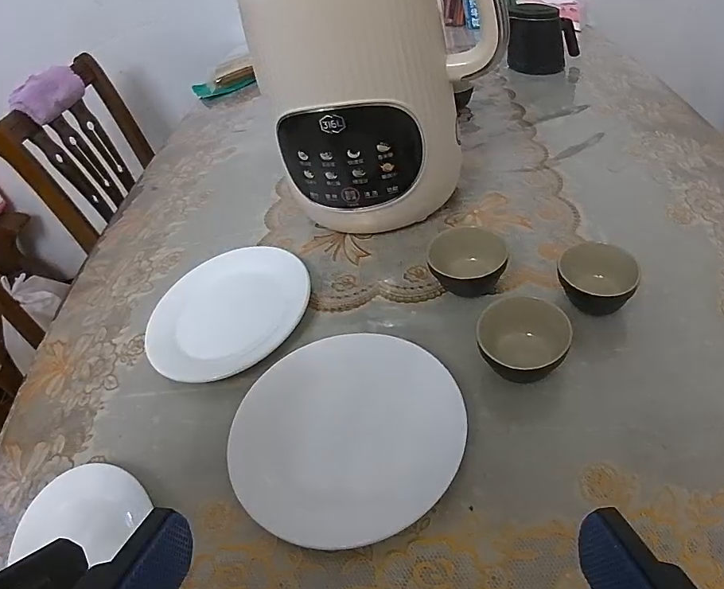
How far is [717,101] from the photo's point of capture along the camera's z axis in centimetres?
110.4

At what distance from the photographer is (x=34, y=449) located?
349 millimetres

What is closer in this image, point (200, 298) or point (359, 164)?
point (359, 164)

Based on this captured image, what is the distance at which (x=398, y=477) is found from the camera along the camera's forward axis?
0.266 metres

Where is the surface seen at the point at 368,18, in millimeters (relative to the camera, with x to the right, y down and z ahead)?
(2, -199, 310)

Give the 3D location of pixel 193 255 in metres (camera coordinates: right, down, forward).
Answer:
(-0.175, -0.045, 0.489)

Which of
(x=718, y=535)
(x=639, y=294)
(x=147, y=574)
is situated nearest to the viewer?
(x=147, y=574)

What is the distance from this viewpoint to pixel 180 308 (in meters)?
0.414

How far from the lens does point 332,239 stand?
0.450 metres

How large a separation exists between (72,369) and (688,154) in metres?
0.693

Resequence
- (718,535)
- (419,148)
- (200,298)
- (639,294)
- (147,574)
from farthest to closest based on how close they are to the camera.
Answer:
1. (200,298)
2. (419,148)
3. (639,294)
4. (718,535)
5. (147,574)

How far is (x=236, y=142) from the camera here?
2.245ft

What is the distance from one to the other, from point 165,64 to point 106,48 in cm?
20.8

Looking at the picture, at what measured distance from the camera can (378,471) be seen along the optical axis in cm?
27.3

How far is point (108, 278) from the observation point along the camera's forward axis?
506 mm

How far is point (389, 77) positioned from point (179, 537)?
32.8 cm

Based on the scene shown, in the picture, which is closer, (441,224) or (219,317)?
(219,317)

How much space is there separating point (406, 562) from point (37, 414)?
14.43 inches

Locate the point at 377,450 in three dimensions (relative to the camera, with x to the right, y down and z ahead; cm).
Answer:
(0.9, 9.4, 28.4)

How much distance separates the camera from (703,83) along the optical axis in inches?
42.59

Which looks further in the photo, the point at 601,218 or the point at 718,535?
the point at 601,218

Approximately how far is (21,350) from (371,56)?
1383mm

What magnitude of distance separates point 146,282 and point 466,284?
0.327m
